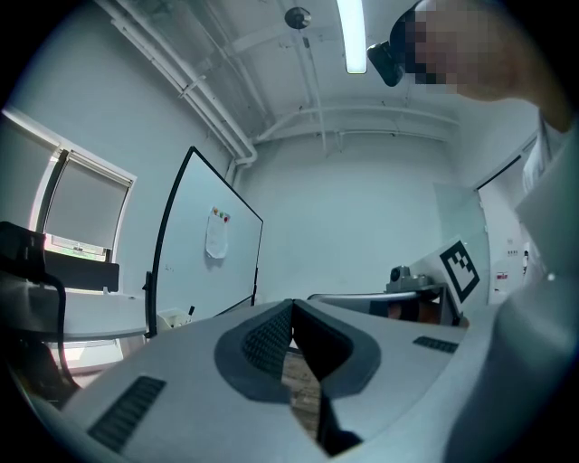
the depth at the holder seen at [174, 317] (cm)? 41.0 cm.
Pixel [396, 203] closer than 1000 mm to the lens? Nope.
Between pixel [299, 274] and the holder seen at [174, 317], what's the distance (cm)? 141.0 cm.
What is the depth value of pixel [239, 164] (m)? 2.061 m.
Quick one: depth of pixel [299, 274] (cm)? 167.2 cm.
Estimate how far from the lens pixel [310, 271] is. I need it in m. 1.644 m.
